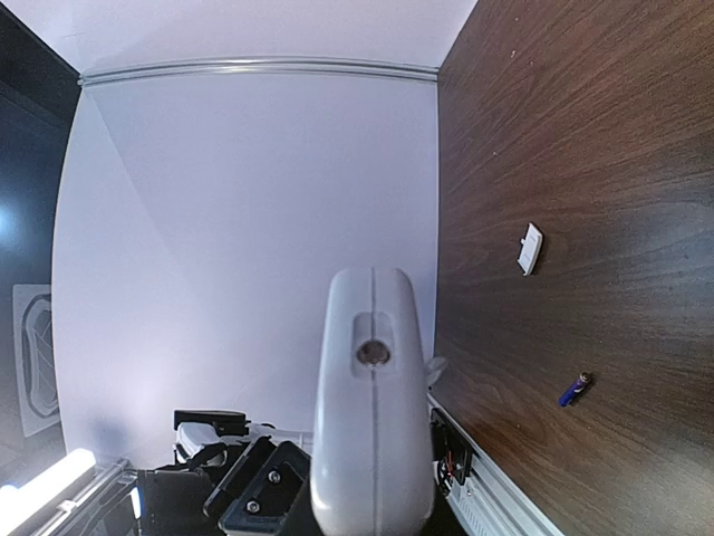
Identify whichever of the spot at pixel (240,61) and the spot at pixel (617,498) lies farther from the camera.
The spot at pixel (240,61), I'd say.

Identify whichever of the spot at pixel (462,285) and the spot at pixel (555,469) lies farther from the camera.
The spot at pixel (462,285), I'd say.

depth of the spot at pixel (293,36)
I'd estimate 0.717 m.

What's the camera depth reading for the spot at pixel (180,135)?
Its depth is about 0.784 m.

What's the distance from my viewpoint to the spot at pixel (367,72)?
Estimated at 0.823 m.

